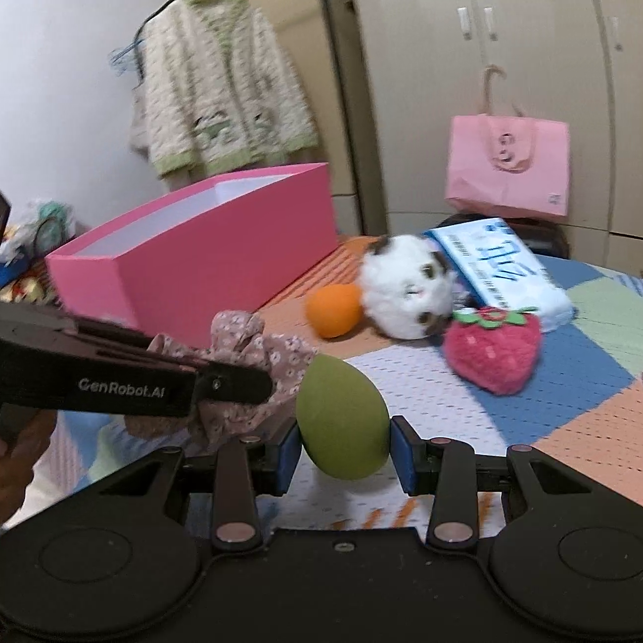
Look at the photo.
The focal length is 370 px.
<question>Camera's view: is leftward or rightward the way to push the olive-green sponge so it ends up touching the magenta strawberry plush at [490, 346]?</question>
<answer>rightward</answer>
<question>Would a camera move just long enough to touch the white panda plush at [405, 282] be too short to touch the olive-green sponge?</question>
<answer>no</answer>
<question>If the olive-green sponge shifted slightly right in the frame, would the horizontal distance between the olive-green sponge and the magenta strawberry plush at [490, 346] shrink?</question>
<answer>yes</answer>
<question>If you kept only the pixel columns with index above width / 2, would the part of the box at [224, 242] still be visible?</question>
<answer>no</answer>
